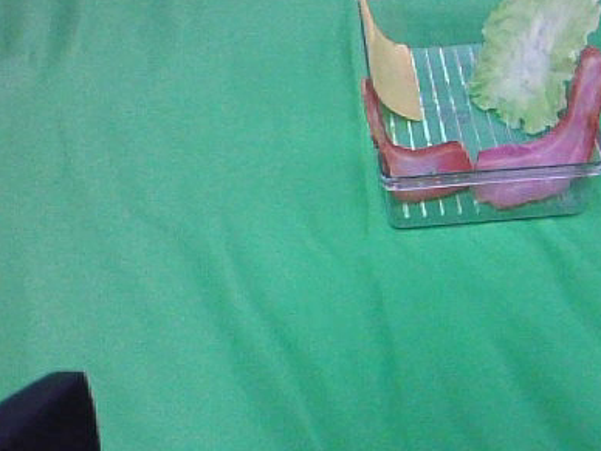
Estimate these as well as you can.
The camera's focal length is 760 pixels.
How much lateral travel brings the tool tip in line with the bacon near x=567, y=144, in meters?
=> Just about 0.106 meters right.
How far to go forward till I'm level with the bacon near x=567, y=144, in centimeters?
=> 35.3 centimeters in the pointing direction.
